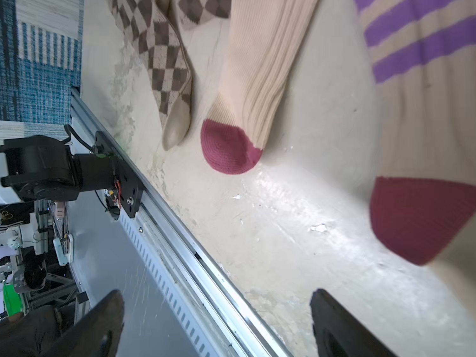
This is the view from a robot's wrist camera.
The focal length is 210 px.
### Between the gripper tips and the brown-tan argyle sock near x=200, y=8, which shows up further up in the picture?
the brown-tan argyle sock near x=200, y=8

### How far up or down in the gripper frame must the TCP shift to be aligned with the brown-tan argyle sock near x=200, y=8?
up by 5.3 inches

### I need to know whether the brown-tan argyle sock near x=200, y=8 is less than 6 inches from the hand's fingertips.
no

